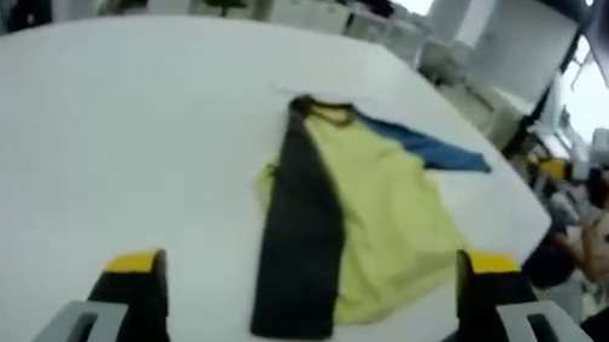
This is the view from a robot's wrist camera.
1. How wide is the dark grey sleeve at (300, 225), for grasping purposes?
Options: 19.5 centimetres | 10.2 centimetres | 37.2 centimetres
10.2 centimetres
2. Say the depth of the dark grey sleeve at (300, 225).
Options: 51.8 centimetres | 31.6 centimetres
31.6 centimetres
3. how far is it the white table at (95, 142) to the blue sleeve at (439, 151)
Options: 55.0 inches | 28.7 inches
28.7 inches
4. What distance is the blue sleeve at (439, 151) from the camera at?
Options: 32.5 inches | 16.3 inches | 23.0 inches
23.0 inches
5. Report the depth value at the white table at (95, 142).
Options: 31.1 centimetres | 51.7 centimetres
31.1 centimetres
